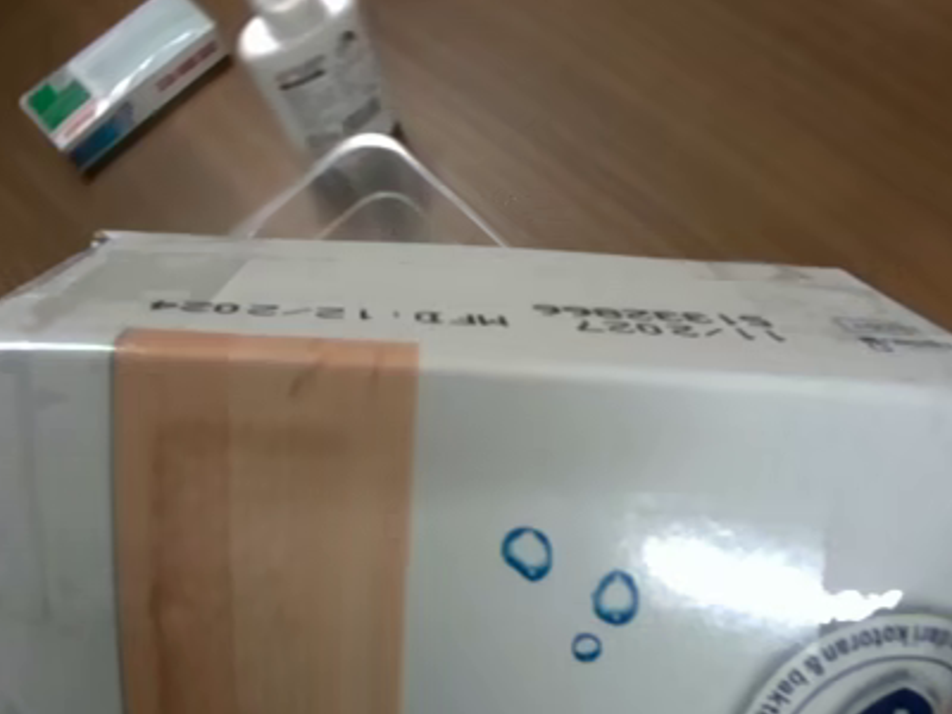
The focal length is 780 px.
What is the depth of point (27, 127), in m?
0.486
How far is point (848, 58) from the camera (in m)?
0.426
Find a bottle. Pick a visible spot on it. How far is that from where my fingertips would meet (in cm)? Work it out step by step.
Where the fingertips would meet: pixel (448, 666), depth ~ 9.5 cm
Bottle: pixel (305, 48), depth ~ 36.5 cm
Forward = object depth - fingertip depth = 36.5 - 9.5 = 27.0 cm
Right of the fingertips ~ -6.8 cm
Down from the fingertips ~ -19.3 cm
Distance = sqrt(forward**2 + right**2 + down**2) = sqrt(27.0**2 + (-6.8)**2 + (-19.3)**2) = 33.9 cm
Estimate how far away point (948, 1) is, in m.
0.430
